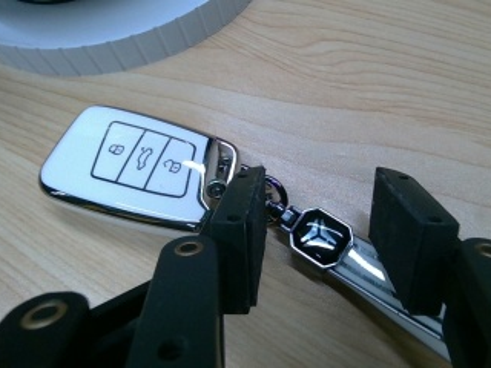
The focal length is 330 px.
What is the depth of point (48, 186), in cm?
10.7
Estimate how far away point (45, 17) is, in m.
0.149
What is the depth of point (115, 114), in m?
0.118
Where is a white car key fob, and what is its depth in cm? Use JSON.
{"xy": [134, 167], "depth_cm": 10.9}
